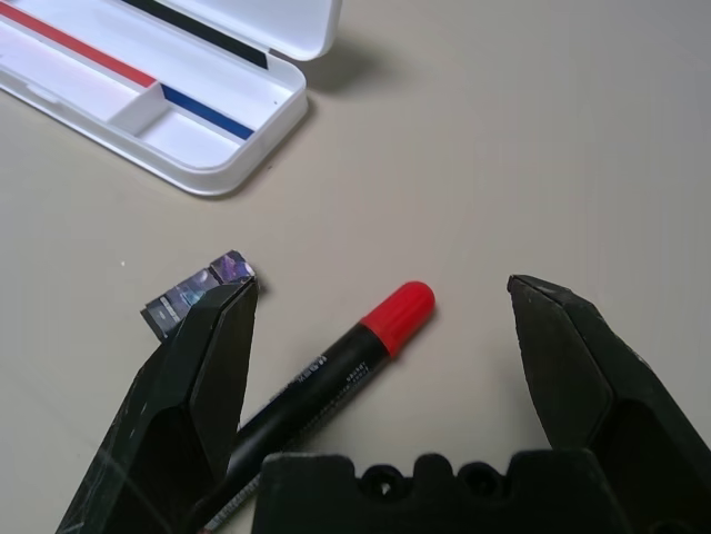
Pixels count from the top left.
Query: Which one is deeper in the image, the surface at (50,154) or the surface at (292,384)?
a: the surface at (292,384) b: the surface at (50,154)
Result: b: the surface at (50,154)
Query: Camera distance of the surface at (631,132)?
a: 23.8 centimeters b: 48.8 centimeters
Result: a: 23.8 centimeters
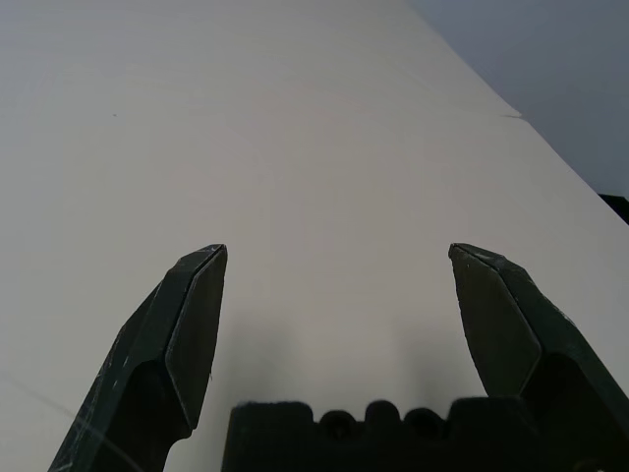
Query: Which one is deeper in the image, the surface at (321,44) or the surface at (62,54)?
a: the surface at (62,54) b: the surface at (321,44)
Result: b: the surface at (321,44)
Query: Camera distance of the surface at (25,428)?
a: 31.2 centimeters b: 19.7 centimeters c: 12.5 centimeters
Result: c: 12.5 centimeters
